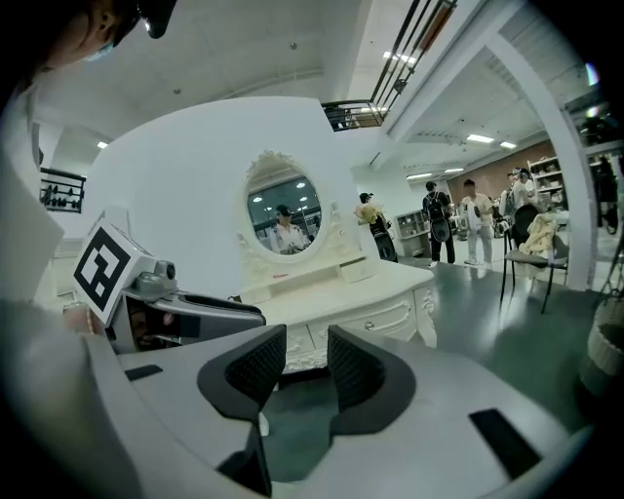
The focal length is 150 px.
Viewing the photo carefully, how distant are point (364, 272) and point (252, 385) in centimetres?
61.6

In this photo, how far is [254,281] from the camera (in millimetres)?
825

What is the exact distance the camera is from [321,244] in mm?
822

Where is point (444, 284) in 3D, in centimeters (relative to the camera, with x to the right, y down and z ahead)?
(192.6, 44.8, 165.4)

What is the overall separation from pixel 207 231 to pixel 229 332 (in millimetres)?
939

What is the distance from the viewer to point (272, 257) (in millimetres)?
827

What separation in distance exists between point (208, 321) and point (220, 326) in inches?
0.44

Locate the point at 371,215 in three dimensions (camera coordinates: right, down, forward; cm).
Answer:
(32.7, -19.6, 72.8)

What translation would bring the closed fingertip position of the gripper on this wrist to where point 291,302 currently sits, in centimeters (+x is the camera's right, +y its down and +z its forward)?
(-7.4, 16.1, 50.6)

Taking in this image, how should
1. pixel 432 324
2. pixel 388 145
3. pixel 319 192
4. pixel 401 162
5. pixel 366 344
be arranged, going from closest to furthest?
pixel 366 344
pixel 432 324
pixel 319 192
pixel 388 145
pixel 401 162

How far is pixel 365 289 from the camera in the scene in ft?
1.669

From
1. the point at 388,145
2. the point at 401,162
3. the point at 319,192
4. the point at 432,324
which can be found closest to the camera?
the point at 432,324

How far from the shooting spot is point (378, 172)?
11.038 ft

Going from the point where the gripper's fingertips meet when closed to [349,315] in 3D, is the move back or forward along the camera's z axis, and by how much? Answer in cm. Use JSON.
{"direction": "forward", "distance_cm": 33.9}

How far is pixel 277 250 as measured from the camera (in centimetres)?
87.0

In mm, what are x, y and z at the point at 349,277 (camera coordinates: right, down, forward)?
(172, 106, 621)

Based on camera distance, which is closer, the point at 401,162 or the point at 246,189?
the point at 246,189

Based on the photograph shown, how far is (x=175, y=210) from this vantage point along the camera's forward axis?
0.795m

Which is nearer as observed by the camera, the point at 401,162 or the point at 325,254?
the point at 325,254

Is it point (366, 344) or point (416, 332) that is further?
point (416, 332)

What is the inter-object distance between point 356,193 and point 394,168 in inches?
147.47

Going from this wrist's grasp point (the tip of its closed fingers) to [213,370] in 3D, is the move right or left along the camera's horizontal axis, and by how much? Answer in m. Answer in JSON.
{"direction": "left", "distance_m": 0.032}

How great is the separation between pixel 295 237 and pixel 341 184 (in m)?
0.430

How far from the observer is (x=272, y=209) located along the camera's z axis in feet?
2.845

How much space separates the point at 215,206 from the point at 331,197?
72.2 centimetres

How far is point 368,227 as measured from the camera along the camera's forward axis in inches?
31.07

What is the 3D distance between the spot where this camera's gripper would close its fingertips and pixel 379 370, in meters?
0.066
